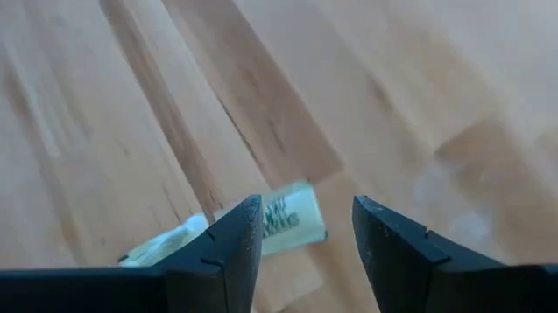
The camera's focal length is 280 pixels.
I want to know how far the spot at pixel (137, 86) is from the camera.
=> 20.7 cm.
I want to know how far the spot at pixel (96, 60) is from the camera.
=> 22.0 cm.
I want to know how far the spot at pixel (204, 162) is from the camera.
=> 18.5 cm.
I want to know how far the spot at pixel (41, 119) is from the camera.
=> 22.4 cm.
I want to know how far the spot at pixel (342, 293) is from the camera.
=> 15.4 cm.
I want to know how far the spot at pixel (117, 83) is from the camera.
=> 21.2 cm.
